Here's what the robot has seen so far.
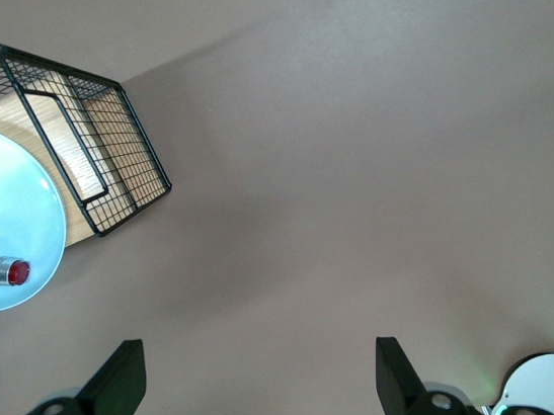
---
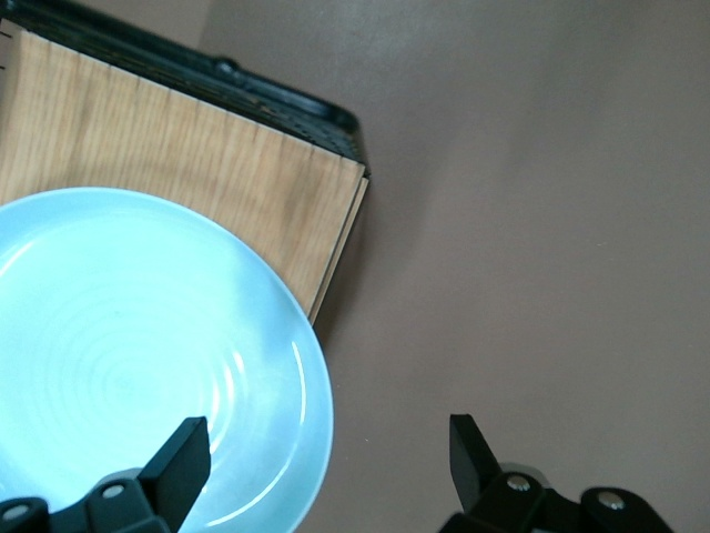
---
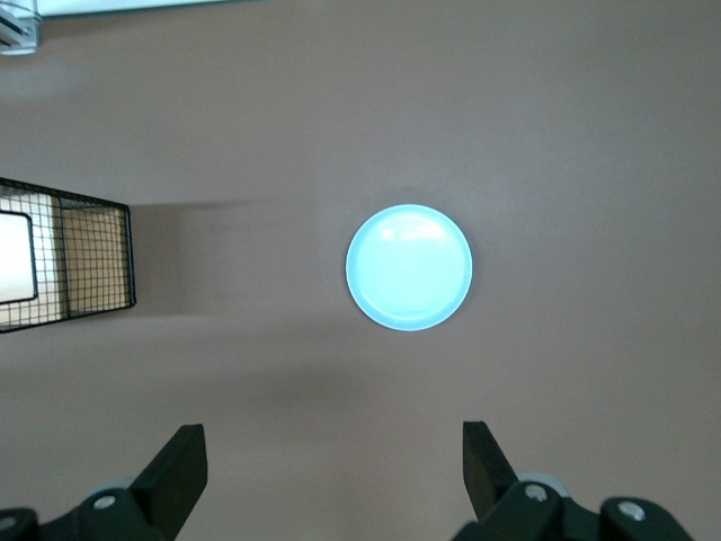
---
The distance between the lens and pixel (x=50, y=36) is 26.0 inches.
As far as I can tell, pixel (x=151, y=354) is 26.6 inches from the camera.
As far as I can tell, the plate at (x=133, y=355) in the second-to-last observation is 7.4 inches from the camera.
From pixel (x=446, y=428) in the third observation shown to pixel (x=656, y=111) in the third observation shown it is 21.9 inches.
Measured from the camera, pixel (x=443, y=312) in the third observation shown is 25.3 inches away.
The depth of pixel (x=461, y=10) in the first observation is 19.9 inches.
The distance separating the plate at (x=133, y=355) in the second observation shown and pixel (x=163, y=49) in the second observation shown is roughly 5.7 inches.
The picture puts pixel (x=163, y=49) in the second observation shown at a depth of 3.4 inches.
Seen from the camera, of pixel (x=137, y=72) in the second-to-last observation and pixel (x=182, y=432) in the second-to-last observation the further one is pixel (x=137, y=72) in the second-to-last observation.
